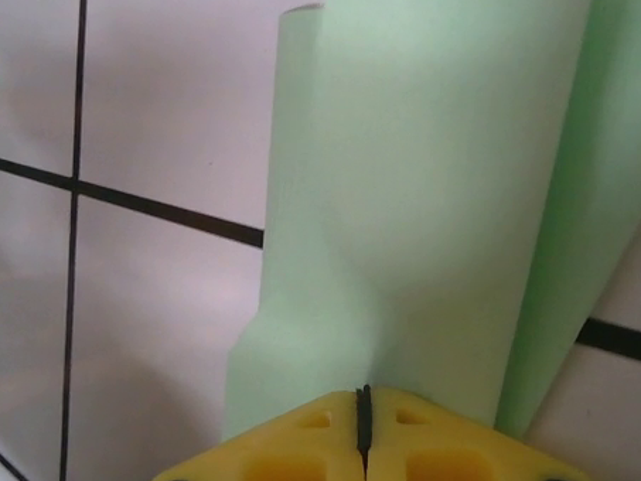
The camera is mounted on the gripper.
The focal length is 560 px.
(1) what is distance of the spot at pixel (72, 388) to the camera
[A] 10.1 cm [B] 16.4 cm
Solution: B
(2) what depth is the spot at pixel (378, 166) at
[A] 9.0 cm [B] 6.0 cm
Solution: A
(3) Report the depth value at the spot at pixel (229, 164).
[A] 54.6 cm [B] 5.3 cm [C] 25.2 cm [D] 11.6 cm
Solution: D
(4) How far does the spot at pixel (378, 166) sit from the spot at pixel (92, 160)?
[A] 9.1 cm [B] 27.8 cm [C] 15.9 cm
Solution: A
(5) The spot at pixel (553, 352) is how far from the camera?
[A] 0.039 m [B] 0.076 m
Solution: B
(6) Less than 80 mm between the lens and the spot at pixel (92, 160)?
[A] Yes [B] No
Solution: B
